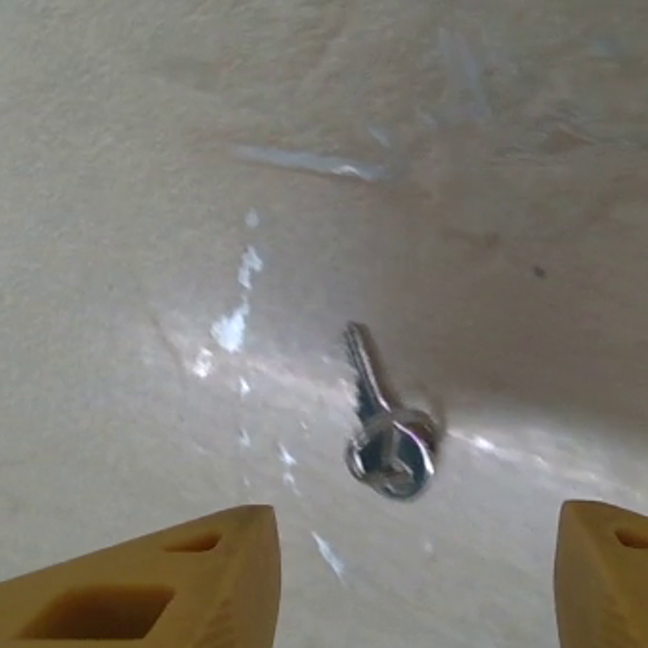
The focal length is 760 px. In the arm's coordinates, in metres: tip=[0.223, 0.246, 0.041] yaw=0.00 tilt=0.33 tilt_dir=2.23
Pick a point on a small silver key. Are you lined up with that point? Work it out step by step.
Small silver key: pixel (390, 453)
Spot straight below the gripper: (460, 434)
Error right in the picture ~ -0.011 m
Error up in the picture ~ -0.004 m
Picture right, in the arm's axes = (cos(yaw), sin(yaw)) = (cos(0.00), sin(0.00)) = (1.000, 0.000)
Picture up, in the arm's axes = (-sin(yaw), cos(yaw)) = (0.000, 1.000)
Move = error right * picture right + error up * picture up = -0.011 * (1.000, 0.000) + (-0.004) * (0.000, 1.000) = (-0.011, -0.004) m
Target = tip + move = (0.223, 0.246) + (-0.011, -0.004) = (0.212, 0.242) m
Distance to move = sqrt((-0.011)**2 + (-0.004)**2) = 0.012 m
Lined up (within 0.02 m)? 0.012 < 0.02, so yes
